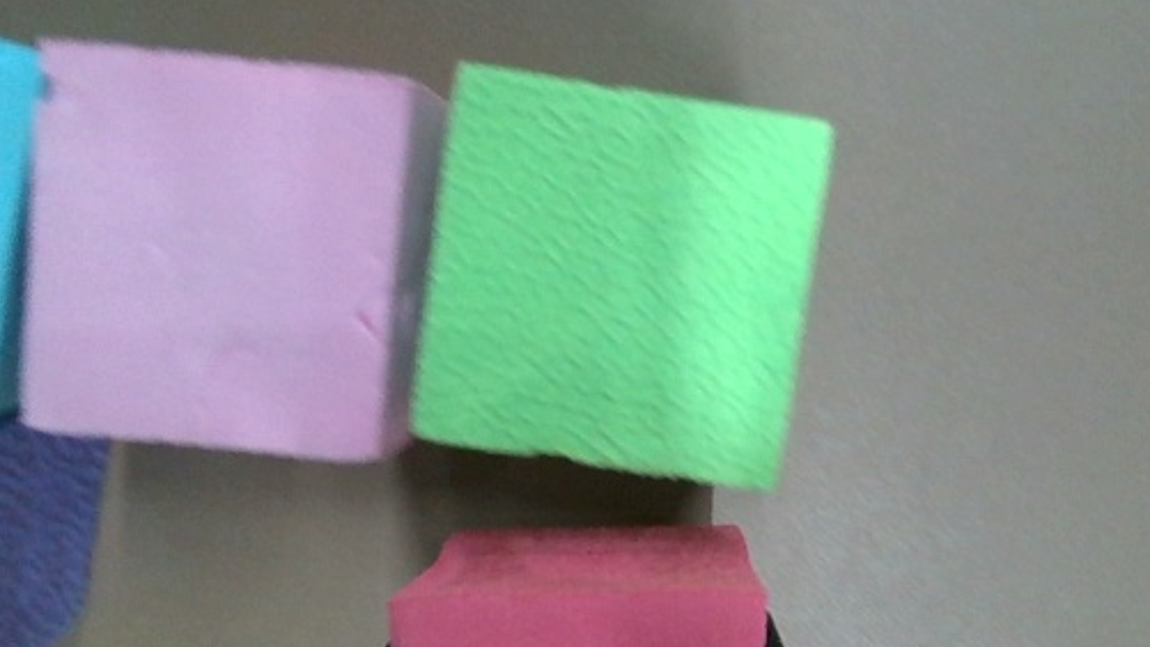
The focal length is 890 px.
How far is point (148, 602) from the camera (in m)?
0.208
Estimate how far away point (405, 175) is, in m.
0.144
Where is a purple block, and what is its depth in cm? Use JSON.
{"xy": [3, 494], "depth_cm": 15.8}
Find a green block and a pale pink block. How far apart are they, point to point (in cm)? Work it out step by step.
Green block: pixel (625, 235), depth ≈ 14.4 cm
Pale pink block: pixel (232, 212), depth ≈ 14.2 cm
Offset in the image plane ≈ 6.3 cm
Depth offset = 14.4 − 14.2 = 0.2 cm
Distance = √(offset in the image plane² + depth offset²) = √(6.3² + 0.2²) = 6.3 cm
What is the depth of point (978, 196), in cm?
20.2
